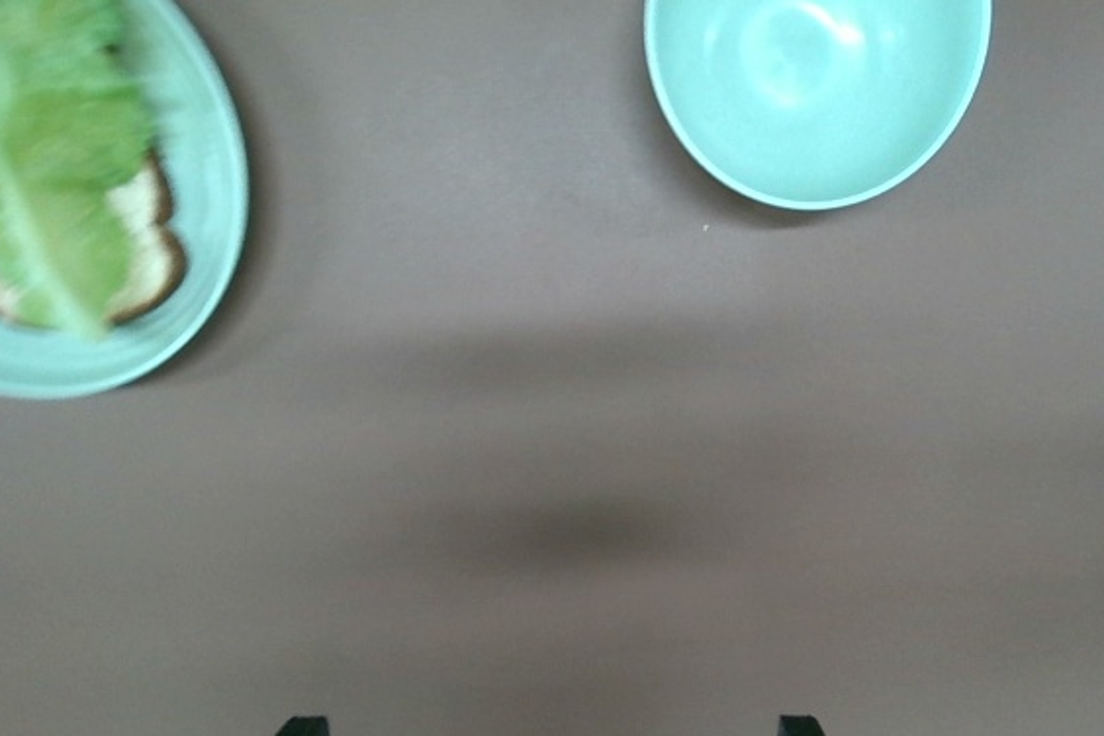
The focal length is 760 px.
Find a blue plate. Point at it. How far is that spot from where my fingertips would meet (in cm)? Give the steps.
Where the fingertips would meet: at (555, 733), depth ≈ 16.4 cm
Blue plate: at (813, 85), depth ≈ 33.6 cm
Ahead = object depth - fingertip depth = 33.6 - 16.4 = 17.2 cm
Right of the fingertips ≈ 10.4 cm
Down from the fingertips ≈ -22.3 cm
Straight-line distance = √(ahead² + right² + down²) = √(17.2² + 10.4² + (-22.3)²) = 30.0 cm
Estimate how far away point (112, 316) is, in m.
0.327
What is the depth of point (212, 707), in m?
0.417
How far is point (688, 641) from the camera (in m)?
0.415
